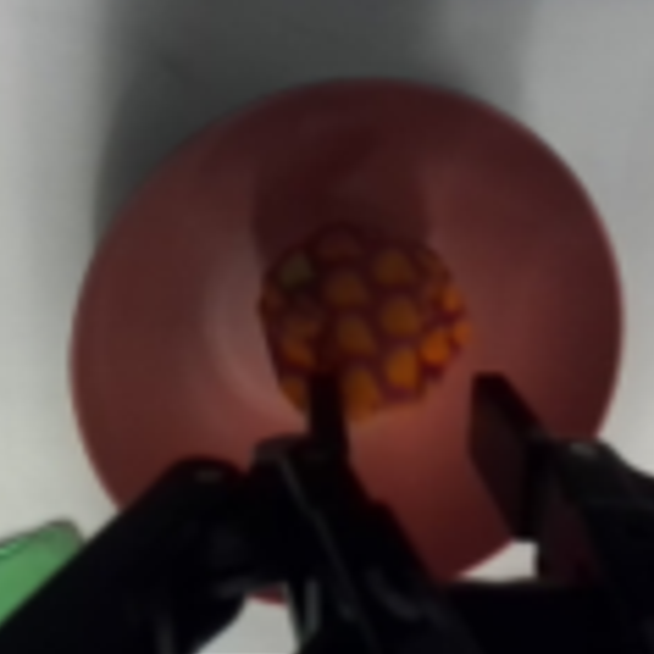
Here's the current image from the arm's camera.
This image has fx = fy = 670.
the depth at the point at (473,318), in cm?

26.7

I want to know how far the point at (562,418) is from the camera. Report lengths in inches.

9.5

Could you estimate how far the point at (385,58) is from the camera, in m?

0.242

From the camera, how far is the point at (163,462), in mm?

231

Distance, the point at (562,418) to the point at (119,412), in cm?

15.3

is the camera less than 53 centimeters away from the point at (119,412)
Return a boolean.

true

